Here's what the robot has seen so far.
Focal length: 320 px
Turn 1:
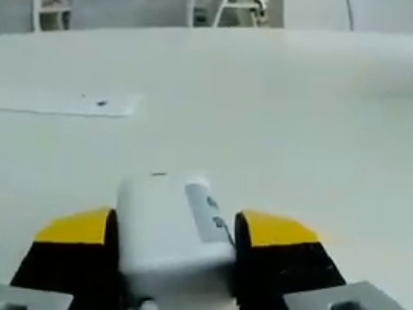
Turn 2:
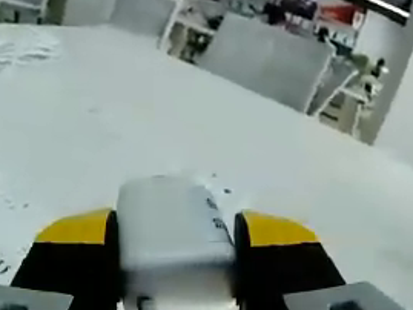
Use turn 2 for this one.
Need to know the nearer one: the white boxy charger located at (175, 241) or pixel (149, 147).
The white boxy charger located at (175, 241)
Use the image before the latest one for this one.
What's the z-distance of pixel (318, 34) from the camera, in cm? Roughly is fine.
72 cm
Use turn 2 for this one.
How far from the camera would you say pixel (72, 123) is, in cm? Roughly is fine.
42 cm
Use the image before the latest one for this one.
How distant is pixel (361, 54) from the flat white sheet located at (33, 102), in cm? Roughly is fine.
52 cm
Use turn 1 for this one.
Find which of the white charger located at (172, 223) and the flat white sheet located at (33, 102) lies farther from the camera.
The flat white sheet
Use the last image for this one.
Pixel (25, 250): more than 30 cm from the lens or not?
No
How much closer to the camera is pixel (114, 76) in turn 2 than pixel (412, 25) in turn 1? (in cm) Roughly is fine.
30 cm
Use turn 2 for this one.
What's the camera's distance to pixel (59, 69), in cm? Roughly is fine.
56 cm
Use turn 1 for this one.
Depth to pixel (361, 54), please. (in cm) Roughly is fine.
52 cm
